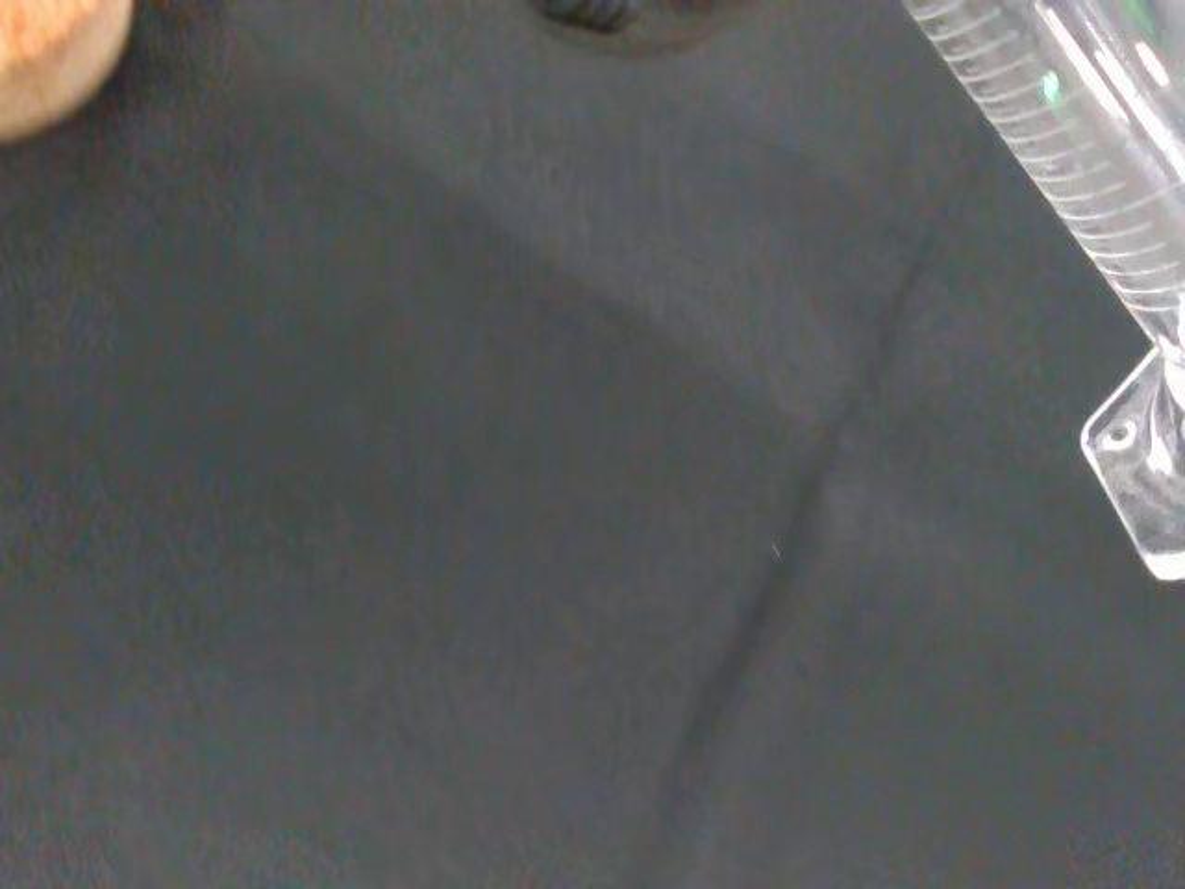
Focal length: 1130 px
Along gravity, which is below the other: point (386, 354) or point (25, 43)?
Point (386, 354)
